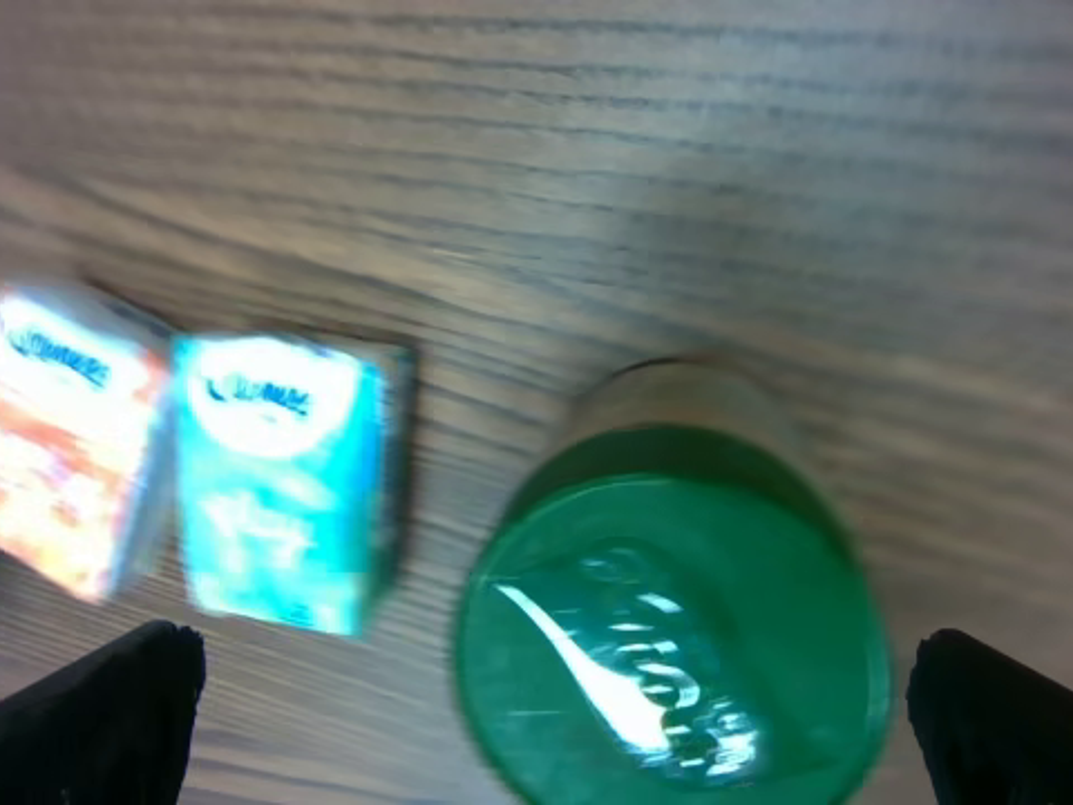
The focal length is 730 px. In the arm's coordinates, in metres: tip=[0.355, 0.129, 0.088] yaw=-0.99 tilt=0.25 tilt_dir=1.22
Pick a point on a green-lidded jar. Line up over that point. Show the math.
Green-lidded jar: pixel (673, 660)
Where the gripper would land: (581, 621)
Gap right in the image ≈ 0.013 m
Gap up in the image ≈ -0.005 m
Image right, in the arm's axes = (cos(yaw), sin(yaw)) = (cos(-0.99), sin(-0.99)) = (0.549, -0.836)
Image up, in the arm's axes = (-sin(yaw), cos(yaw)) = (0.836, 0.549)
Move = gap right × image right + gap up × image up = 0.013 × (0.549, -0.836) + (-0.005) × (0.836, 0.549) = (0.003, -0.014) m
Target = tip + move = (0.355, 0.129) + (0.003, -0.014) = (0.358, 0.115) m
Length of the move = √(0.003² + (-0.014)²) = 0.014 m
Lined up to begin with (within 0.02 m)? 0.014 < 0.02, so yes
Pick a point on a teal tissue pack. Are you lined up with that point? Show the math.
Teal tissue pack: pixel (287, 533)
Where the gripper would land: (581, 621)
Gap right in the image ≈ -0.081 m
Gap up in the image ≈ -0.018 m, ignoring height (the point only appears above the landing spot because of the viewpoint)
Image right, in the arm's axes = (cos(yaw), sin(yaw)) = (cos(-0.99), sin(-0.99)) = (0.549, -0.836)
Image up, in the arm's axes = (-sin(yaw), cos(yaw)) = (0.836, 0.549)
Move = gap right × image right + gap up × image up = -0.081 × (0.549, -0.836) + (-0.018) × (0.836, 0.549) = (-0.060, 0.058) m
Target = tip + move = (0.355, 0.129) + (-0.060, 0.058) = (0.295, 0.187) m
Length of the move = √((-0.060)² + 0.058²) = 0.083 m
Lined up (within 0.02 m)? 0.083 ≥ 0.02, so no
